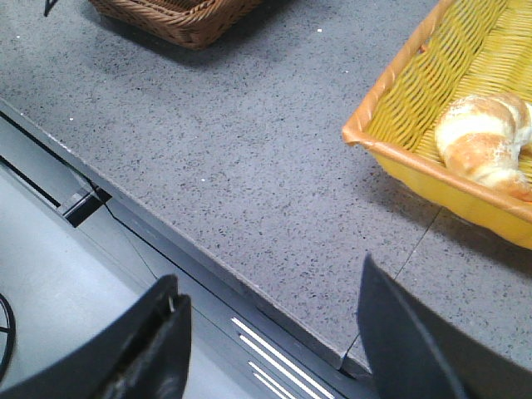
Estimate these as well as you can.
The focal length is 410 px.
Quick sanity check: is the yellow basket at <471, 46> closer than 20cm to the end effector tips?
no
